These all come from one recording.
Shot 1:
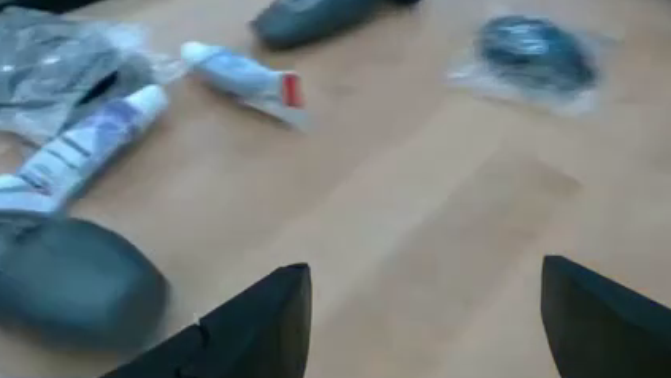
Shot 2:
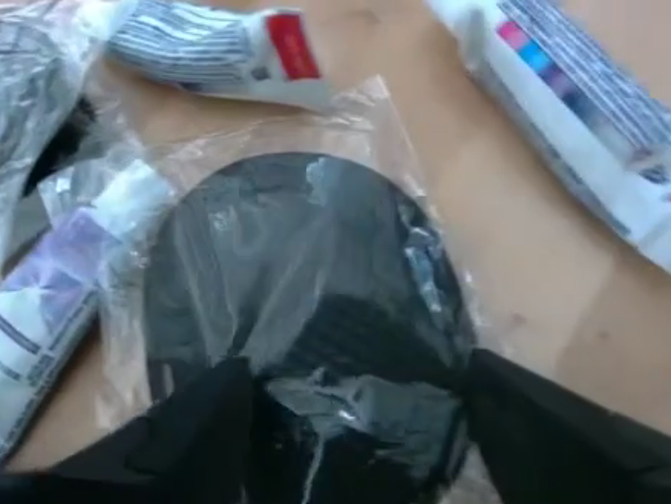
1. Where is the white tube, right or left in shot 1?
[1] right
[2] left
[2]
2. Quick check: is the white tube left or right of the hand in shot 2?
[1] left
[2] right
[2]
